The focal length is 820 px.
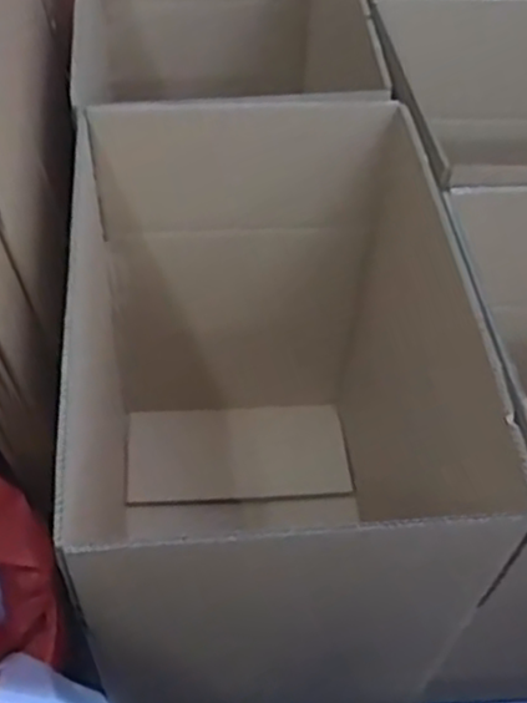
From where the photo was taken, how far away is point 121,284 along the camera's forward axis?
3.702 ft

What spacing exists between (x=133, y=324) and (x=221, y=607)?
1.827 feet

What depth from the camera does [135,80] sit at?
5.089ft

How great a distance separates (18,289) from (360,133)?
1.446 ft

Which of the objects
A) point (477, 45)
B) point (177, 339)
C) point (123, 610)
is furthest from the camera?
point (477, 45)

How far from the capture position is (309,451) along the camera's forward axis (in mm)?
1302

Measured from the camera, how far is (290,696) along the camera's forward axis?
922mm

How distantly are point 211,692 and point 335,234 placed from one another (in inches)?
24.05

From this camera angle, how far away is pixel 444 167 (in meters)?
0.884

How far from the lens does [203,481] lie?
126.6 centimetres

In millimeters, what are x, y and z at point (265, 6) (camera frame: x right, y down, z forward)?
(3, -590, 1450)

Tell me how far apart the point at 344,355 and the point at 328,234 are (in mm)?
215

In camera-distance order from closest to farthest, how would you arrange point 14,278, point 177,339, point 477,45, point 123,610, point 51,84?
point 123,610 → point 14,278 → point 51,84 → point 177,339 → point 477,45

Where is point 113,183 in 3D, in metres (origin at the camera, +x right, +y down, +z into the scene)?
(-0.184, -0.204, 1.011)

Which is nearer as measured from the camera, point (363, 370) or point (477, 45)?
point (363, 370)

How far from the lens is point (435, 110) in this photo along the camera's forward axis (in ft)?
4.998

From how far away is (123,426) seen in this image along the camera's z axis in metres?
1.310

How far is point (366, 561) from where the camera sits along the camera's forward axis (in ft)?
2.123

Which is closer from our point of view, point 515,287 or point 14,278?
point 14,278

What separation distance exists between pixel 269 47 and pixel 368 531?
1109mm

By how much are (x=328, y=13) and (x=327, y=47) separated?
54mm

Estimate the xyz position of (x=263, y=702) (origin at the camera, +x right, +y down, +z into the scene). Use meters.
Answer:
(0.000, 0.403, 0.918)

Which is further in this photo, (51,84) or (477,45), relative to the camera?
(477,45)
